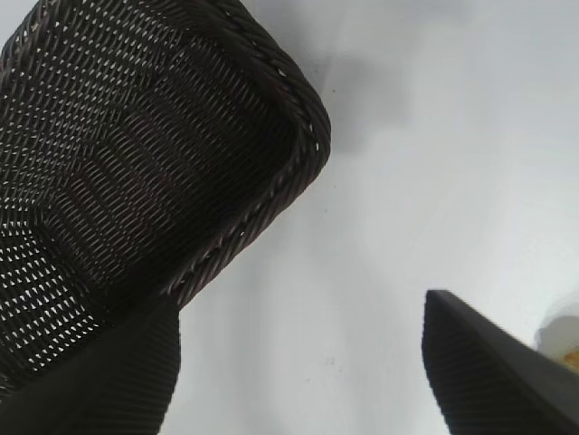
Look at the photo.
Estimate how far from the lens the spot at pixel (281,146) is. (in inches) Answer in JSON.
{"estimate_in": 13.5}
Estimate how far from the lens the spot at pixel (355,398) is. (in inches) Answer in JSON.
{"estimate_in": 13.1}
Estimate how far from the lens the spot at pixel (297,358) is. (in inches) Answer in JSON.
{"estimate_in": 13.5}
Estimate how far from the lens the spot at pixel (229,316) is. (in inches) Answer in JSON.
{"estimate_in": 14.1}
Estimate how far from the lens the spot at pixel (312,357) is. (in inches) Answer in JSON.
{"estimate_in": 13.4}
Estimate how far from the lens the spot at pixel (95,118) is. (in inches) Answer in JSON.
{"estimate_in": 14.3}
